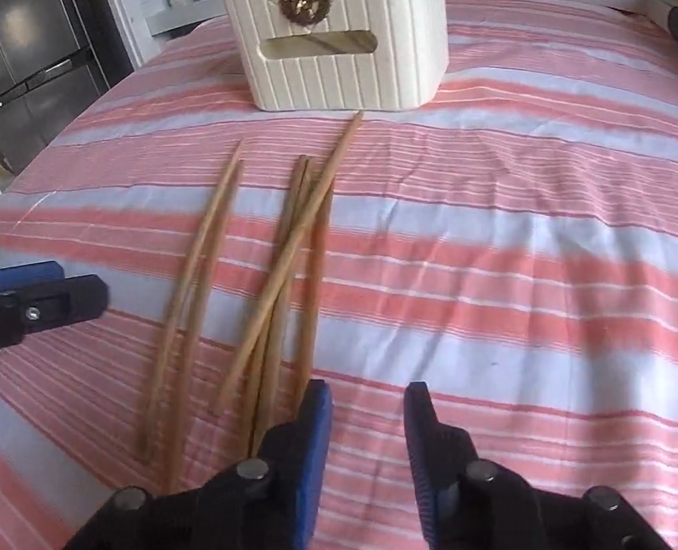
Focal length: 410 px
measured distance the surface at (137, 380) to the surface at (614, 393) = 21 cm
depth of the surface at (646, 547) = 4 cm
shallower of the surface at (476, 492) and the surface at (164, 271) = The surface at (476, 492)
